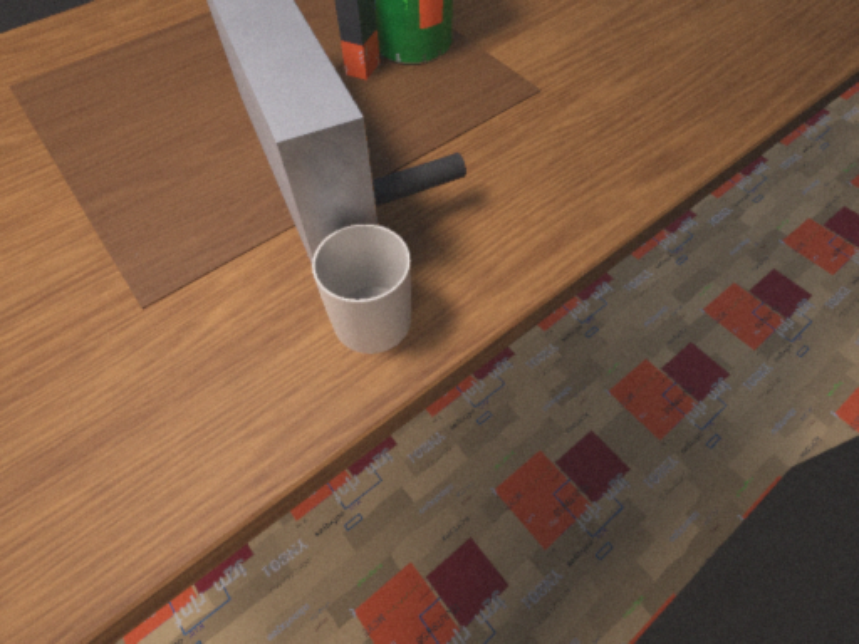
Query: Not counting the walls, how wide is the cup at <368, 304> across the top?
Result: approximately 2 in
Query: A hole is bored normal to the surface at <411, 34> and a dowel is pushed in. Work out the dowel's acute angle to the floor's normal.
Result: approximately 90 degrees
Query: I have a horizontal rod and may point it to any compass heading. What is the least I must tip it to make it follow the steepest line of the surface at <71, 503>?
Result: approximately 0 degrees
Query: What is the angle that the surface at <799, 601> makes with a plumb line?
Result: approximately 0 degrees
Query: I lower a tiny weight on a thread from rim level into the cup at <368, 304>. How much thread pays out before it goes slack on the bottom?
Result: approximately 2 in
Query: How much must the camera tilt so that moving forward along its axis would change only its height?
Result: approximately 31 degrees
